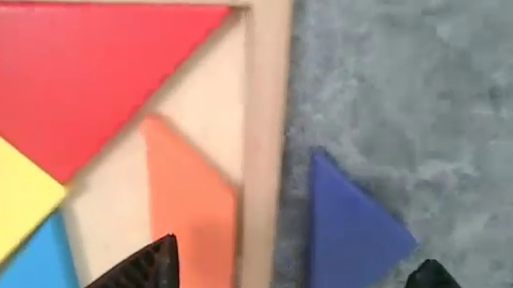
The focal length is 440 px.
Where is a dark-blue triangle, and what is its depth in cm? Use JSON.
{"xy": [346, 236], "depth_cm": 14.7}
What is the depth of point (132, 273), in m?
0.109
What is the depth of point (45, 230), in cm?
14.6
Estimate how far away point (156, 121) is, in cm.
13.1
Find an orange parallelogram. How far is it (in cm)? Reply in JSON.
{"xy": [190, 229], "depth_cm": 14.6}
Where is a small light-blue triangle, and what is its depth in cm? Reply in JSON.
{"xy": [36, 273], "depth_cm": 15.3}
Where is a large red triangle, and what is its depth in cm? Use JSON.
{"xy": [60, 74], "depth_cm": 12.4}
